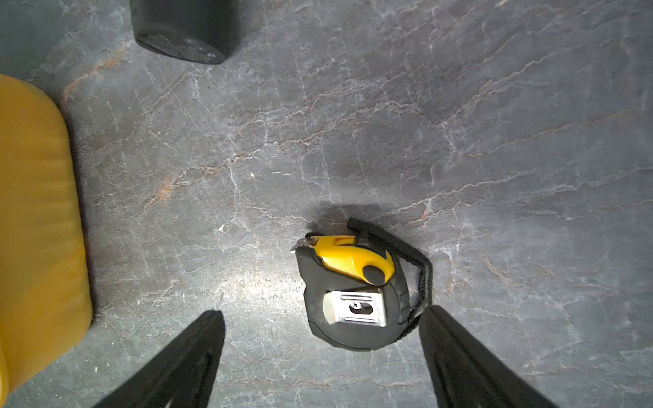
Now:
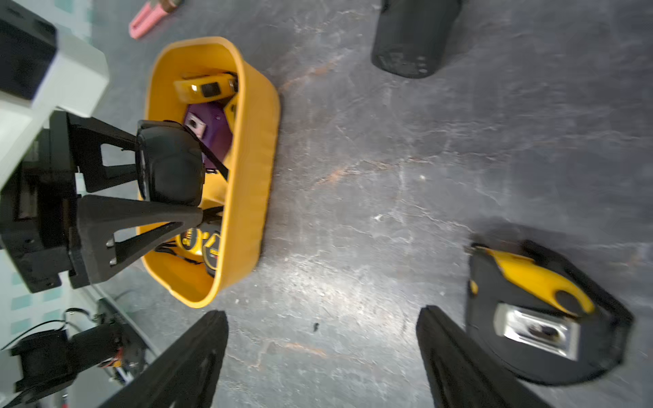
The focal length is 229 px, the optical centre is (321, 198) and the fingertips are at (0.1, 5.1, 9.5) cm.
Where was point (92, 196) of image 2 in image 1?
out of view
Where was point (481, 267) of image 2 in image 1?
[304, 263]
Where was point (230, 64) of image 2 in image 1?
out of view
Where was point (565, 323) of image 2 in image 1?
[373, 295]
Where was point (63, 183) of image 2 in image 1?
out of view
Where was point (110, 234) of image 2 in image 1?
out of view
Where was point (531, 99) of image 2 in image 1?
[326, 77]
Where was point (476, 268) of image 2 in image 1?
[300, 264]
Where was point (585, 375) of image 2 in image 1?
[400, 333]
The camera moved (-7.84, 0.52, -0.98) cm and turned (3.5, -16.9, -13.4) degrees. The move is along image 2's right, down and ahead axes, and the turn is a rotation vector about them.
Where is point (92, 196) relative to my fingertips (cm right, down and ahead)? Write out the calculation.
Match in image 1: out of view, so can't triangulate
Depth ≈ 14.8 cm
Right of the camera = (x − centre x) × depth / focal length = (92 − 321) × 14.8 / 229 = -14.8 cm
Down from the camera = (y − centre y) × depth / focal length = (196 − 198) × 14.8 / 229 = -0.1 cm
From the fingertips = (right, down, depth) − fingertips = (-14.8, -0.1, 14.8) − (0.1, 5.1, 9.5) = (-14.9, -5.2, 5.3) cm
Between the fingers? no
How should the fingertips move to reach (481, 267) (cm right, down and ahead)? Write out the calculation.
Match in image 1: (304, 263)
Lens distortion: small
Without the rotation = (304, 263) rotated by (-3.5, 16.9, 13.4) degrees = (355, 281)
Parallax in x = 355 − 481 = -126 px
Pixels from centre = 355 − 321 = 34 px
Depth = (focal length × move right − pixels from centre × move ahead) / parallax = (229 × (-7.84) − 34 × (-0.98)) / (-126) = (-1795.36 − (-33.32)) / (-126) = -1762.04 / (-126) = 14.0 cm
Right of the camera ≈ 9.8 cm
Down from the camera ≈ 4.0 cm
From the fingertips = (right, down, depth) − fingertips = (9.8, 4.0, 14.0) − (0.1, 5.1, 9.5) = (9.7, -1.1, 4.5) cm
Between the fingers? no
